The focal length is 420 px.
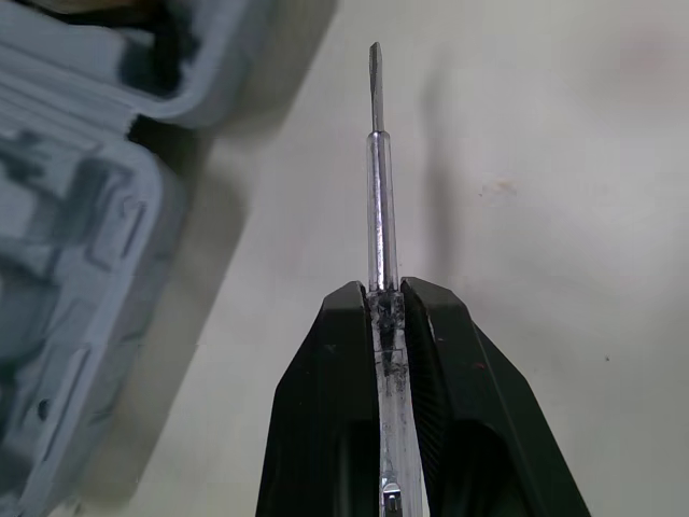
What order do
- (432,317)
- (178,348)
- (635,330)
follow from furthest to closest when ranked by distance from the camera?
(178,348)
(635,330)
(432,317)

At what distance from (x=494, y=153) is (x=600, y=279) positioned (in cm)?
4.5

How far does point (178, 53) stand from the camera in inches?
4.90

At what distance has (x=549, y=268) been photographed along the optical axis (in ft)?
0.39

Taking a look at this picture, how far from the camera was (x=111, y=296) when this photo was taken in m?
0.12

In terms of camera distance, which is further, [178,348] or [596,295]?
[178,348]

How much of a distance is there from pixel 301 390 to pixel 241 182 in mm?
84

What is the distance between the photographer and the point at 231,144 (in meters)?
0.13

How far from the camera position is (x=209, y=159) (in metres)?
0.13

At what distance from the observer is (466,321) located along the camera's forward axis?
0.07 metres

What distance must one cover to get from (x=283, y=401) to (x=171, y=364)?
8.6 cm

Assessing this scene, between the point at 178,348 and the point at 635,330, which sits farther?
the point at 178,348

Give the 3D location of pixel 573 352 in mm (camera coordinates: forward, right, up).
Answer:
(116, 62, -26)

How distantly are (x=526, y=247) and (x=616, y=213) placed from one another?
0.03m

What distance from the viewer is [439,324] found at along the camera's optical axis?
7.3 cm

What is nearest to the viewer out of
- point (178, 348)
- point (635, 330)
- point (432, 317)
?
point (432, 317)

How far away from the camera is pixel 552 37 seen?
11.7cm

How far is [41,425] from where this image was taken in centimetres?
13.6

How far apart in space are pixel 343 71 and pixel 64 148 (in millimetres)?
90

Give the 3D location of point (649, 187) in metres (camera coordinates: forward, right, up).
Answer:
(0.112, 0.081, 0.019)

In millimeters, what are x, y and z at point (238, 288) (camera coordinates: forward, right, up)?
(132, -34, -9)

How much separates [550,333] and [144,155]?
12.7 cm

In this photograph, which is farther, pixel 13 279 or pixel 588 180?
pixel 13 279
